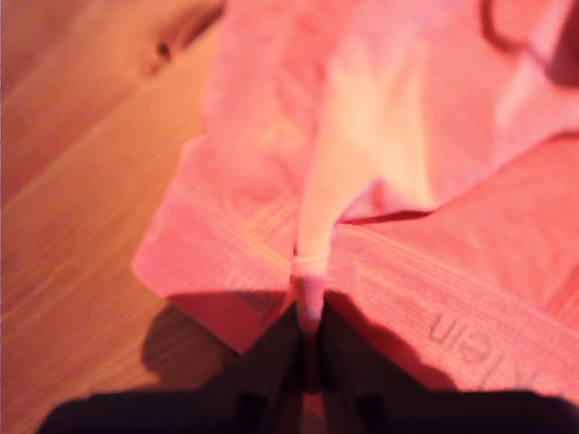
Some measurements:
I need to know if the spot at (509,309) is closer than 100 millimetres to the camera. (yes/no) no
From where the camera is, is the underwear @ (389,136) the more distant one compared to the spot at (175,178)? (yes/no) no
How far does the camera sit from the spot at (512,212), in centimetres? approx. 13.3 centimetres
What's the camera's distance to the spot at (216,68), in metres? approx. 0.169 metres
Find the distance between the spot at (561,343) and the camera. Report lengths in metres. approx. 0.125 metres
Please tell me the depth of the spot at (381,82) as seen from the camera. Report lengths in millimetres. approx. 142 millimetres
